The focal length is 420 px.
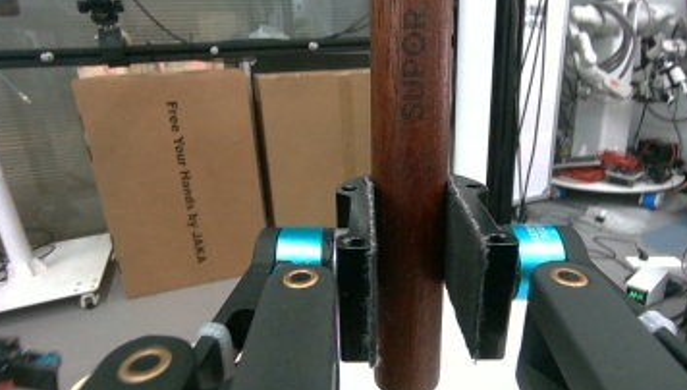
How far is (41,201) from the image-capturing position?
2.394 m

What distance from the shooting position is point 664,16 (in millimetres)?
2685

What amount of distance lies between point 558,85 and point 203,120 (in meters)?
1.944

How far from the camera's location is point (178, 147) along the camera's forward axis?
175.8 centimetres

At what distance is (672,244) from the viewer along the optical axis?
2060mm

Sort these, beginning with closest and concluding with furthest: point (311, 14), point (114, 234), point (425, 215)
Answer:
1. point (425, 215)
2. point (114, 234)
3. point (311, 14)

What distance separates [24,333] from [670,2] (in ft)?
13.729

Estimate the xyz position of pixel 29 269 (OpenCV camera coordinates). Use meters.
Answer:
(-1.449, 0.345, 2.005)

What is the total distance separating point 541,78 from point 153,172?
6.597 ft

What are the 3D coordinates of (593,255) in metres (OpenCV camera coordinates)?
(1.249, 0.304, 2.023)

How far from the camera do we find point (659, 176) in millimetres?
2646

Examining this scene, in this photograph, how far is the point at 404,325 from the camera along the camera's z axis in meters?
0.099

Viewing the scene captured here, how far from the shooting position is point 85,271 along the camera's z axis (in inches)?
79.30

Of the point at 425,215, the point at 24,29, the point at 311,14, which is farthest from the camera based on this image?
the point at 311,14

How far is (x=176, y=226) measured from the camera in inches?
72.99

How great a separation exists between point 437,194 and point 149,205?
189.0 centimetres

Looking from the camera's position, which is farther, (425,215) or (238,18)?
(238,18)

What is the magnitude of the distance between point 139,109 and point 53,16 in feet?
2.990

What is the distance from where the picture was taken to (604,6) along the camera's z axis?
2574mm

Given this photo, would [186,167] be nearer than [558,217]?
Yes

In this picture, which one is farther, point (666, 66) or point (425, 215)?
point (666, 66)

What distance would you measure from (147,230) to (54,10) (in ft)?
3.977

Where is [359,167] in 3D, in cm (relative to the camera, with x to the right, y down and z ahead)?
(8.3, -13.6, 204.9)
